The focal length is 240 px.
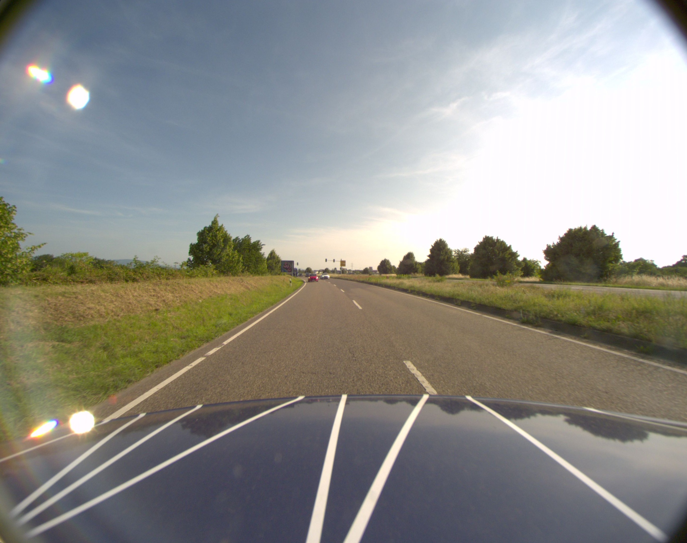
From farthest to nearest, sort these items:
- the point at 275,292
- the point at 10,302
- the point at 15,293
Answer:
the point at 275,292
the point at 15,293
the point at 10,302

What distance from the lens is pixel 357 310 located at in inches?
402

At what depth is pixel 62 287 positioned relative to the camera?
7.15 metres

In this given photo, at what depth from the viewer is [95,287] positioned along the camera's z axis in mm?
8126

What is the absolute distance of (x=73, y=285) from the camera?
7426 mm

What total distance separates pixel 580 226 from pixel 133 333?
38078 mm

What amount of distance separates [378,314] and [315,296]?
883cm

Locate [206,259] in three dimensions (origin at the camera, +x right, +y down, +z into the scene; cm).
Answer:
(-1067, -112, 1857)

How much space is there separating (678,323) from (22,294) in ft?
46.0

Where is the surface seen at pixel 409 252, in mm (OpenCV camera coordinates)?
(20010, -6858, 74527)

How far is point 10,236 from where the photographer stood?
21.0 feet

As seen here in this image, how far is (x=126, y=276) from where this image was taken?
9821 millimetres

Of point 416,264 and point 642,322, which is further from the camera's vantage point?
point 416,264

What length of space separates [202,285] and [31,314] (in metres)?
6.05

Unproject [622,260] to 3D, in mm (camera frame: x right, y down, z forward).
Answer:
(29666, -1489, 25816)

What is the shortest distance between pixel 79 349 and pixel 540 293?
14601 millimetres

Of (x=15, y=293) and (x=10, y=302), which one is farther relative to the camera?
(x=15, y=293)

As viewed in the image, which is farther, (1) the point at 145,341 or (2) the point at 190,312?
(2) the point at 190,312

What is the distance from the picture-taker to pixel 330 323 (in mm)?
7941

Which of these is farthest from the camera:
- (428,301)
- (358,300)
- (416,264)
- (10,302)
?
(416,264)

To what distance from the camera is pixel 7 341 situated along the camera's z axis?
11.9ft

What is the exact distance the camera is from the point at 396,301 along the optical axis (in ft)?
41.6

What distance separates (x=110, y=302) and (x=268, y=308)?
19.4ft
